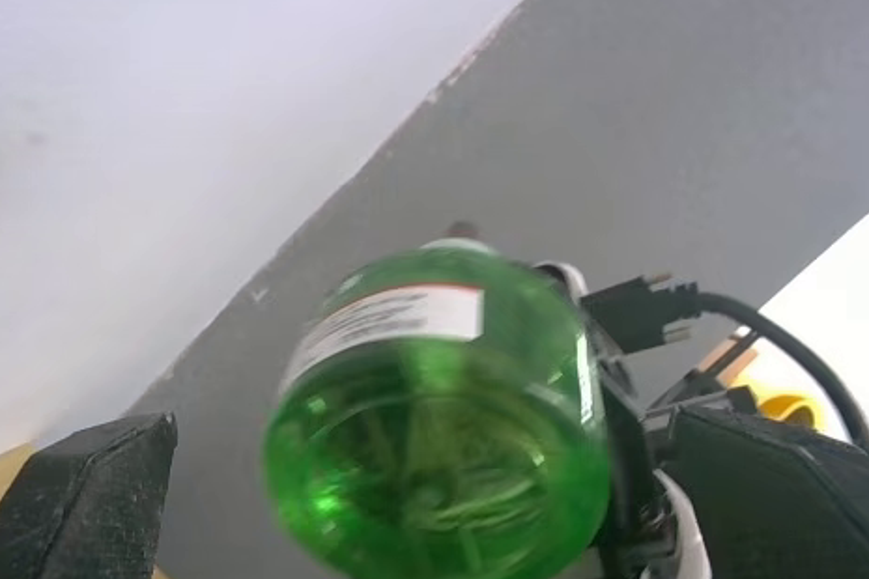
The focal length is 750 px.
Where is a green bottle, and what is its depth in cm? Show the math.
Location: (436, 458)
Opposite edges: (273, 419), (602, 419)
Size in pixels = 602 - 273 = 329 px
True size ~ 5.5 cm
Depth = focal length * true size / size in pixels = 750 * 5.5 / 329 = 12.5 cm
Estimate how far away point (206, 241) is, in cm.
49.7
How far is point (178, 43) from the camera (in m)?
0.26
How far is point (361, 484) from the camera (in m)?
0.13
